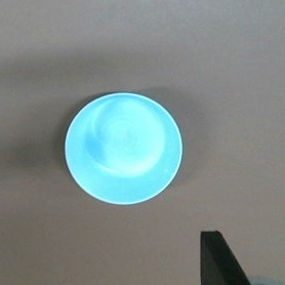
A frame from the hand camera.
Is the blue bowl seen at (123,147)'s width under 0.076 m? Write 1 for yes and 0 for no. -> 0
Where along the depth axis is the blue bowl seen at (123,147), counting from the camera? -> 0.450 m
